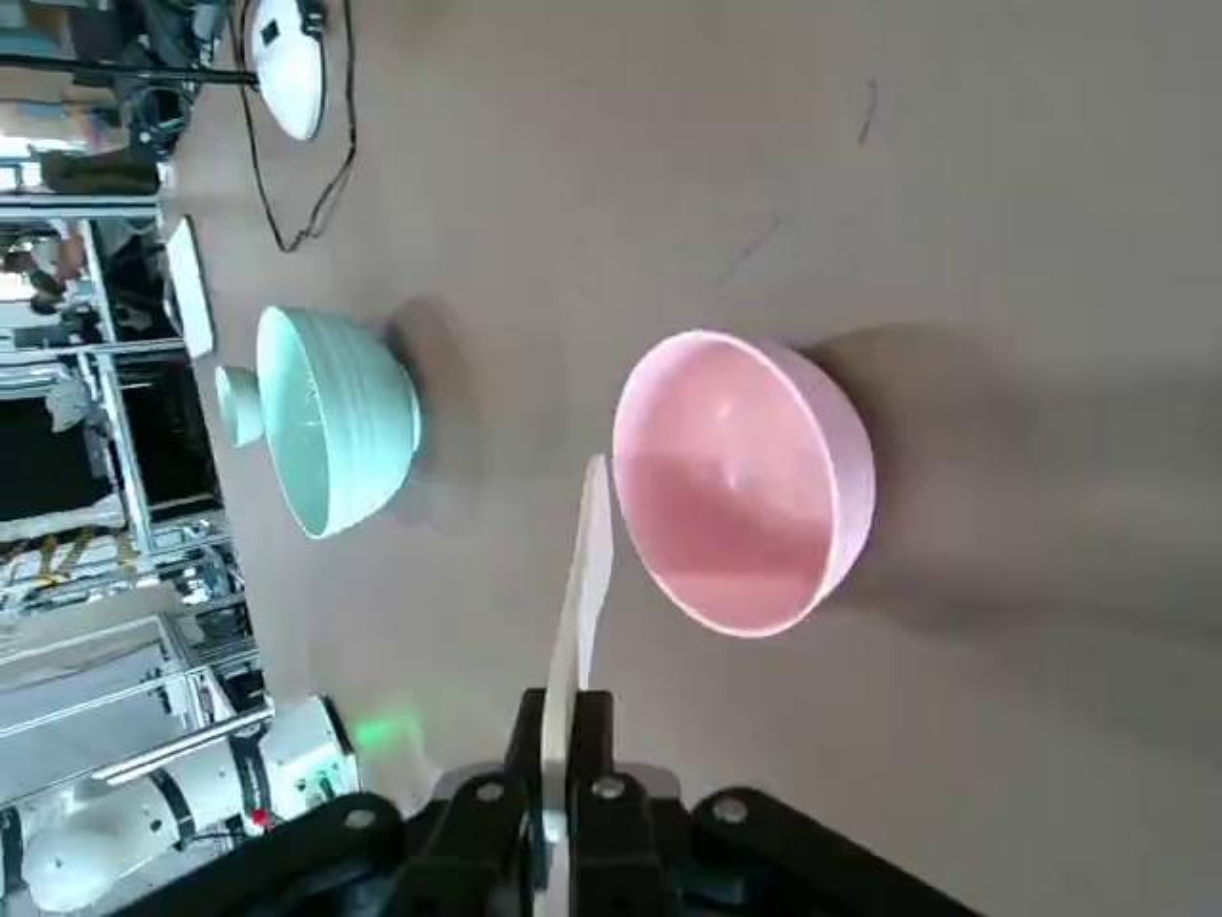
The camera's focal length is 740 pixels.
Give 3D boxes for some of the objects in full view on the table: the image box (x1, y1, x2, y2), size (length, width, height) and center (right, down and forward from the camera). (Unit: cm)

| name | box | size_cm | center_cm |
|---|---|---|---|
| pink bowl | [613, 331, 874, 638] | [11.7, 11.4, 5.9] | [6.1, 0.6, 30.1] |

